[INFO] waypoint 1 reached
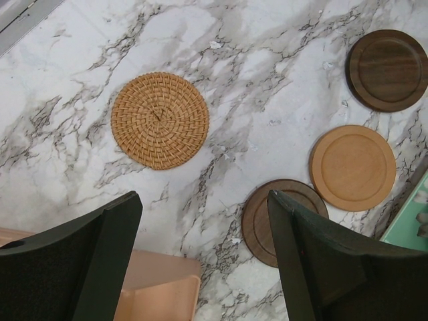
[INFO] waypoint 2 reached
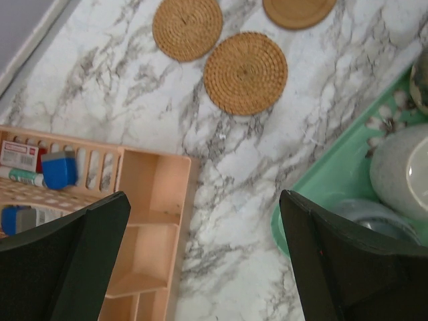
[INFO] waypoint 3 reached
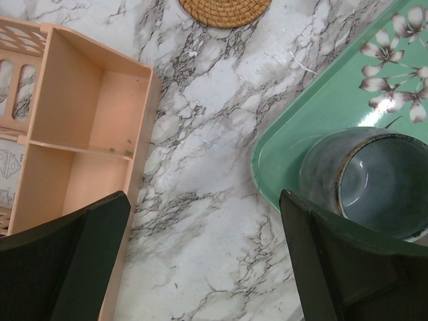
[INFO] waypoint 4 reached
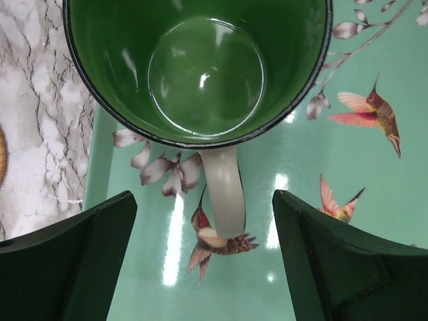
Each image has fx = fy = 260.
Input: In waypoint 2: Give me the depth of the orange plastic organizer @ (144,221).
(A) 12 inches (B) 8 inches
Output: (A)
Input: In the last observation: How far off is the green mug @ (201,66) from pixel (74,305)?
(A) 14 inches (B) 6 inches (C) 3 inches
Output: (B)
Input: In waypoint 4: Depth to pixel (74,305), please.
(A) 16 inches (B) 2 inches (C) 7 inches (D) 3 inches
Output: (D)
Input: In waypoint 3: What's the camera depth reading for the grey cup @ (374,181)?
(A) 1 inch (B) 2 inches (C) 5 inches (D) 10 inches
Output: (D)
